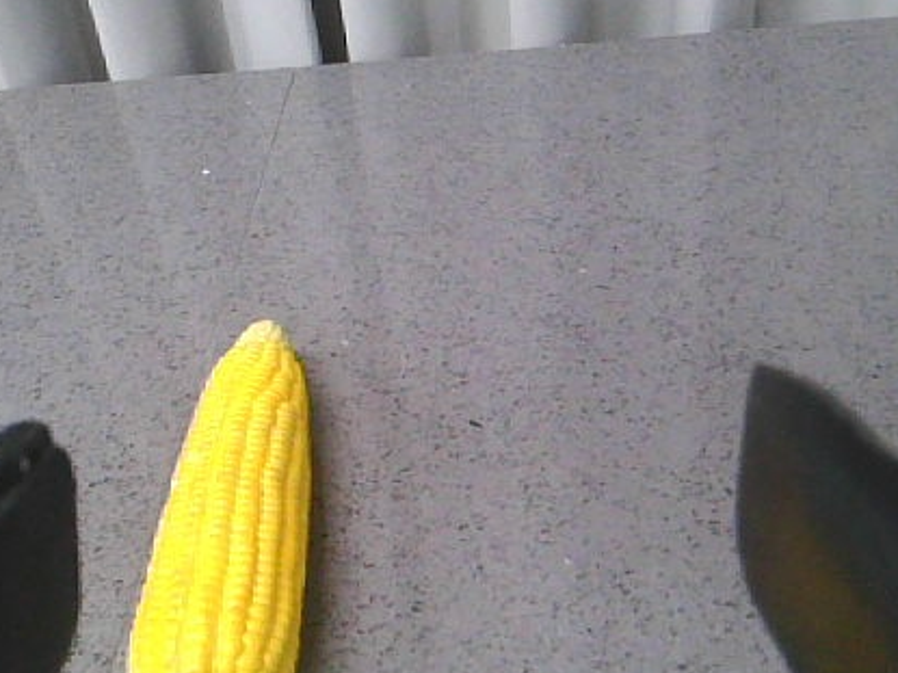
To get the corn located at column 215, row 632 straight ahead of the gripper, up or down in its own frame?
Down.

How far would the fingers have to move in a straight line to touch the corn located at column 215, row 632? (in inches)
Approximately 9.0 in.

